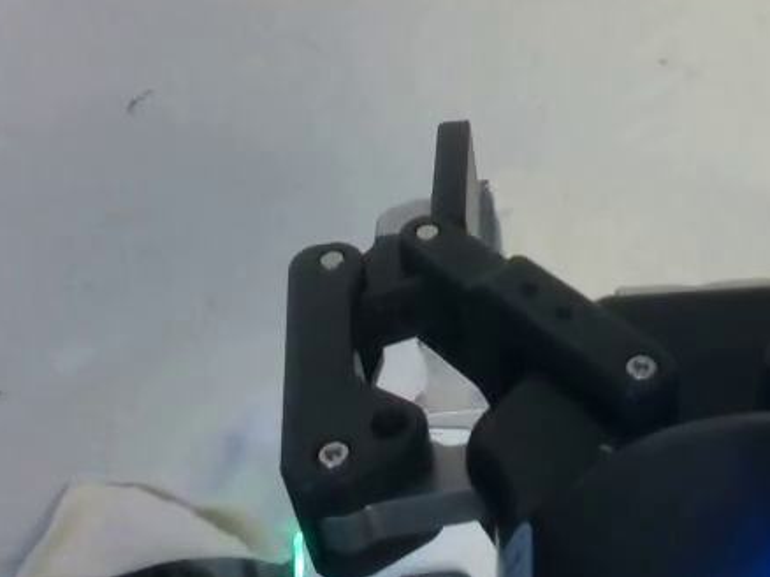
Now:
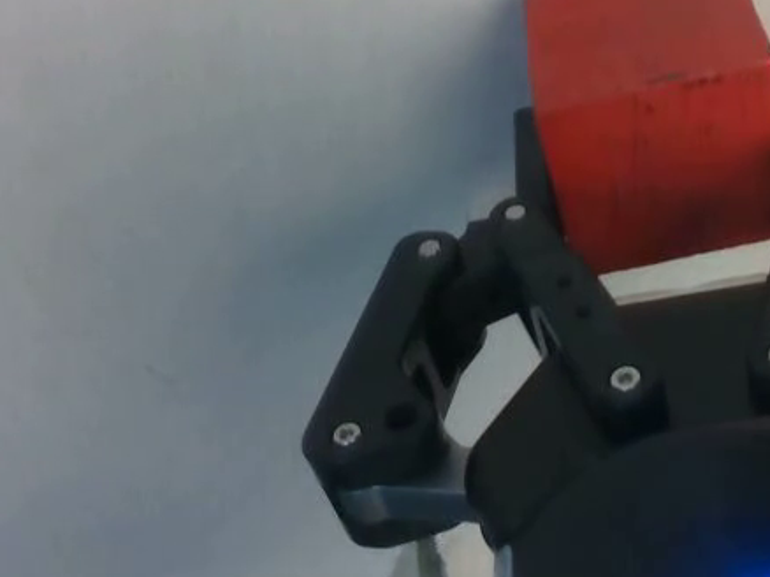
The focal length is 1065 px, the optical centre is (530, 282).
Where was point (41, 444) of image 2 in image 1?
[223, 95]
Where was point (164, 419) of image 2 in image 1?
[310, 83]
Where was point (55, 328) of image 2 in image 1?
out of view
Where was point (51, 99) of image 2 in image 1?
out of view
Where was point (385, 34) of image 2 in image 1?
out of view
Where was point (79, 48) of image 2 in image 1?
out of view
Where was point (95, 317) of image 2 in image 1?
out of view
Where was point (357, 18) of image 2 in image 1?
out of view
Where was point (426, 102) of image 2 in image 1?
out of view
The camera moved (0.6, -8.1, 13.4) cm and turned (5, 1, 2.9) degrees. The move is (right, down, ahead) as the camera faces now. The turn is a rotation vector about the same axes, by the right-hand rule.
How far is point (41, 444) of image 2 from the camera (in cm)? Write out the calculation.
Match in image 1: (223, 95)
Lens distortion: small
Without the rotation = (223, 95) rotated by (-5, -1, -2.9) degrees = (199, 205)
Shift in y = 205 - 444 = -239 px
Pixels from centre = 205 - 282 = -77 px
Depth = (focal length * move down - pixels from centre * move ahead) / shift = (1065 * (-8.1) - (-77) * 13.4) / (-239) = (-8626.5 - (-1031.8)) / (-239) = -7594.7 / (-239) = 31.8 cm
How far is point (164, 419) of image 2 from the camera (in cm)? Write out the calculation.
Match in image 1: (310, 83)
Lens distortion: small
Without the rotation = (310, 83) rotated by (-5, -1, -2.9) degrees = (286, 189)
Shift in y = 189 - 419 = -230 px
Pixels from centre = 189 - 282 = -93 px
Depth = (focal length * move down - pixels from centre * move ahead) / shift = (1065 * (-8.1) - (-93) * 13.4) / (-230) = (-8626.5 - (-1246.2)) / (-230) = -7380.3 / (-230) = 32.1 cm
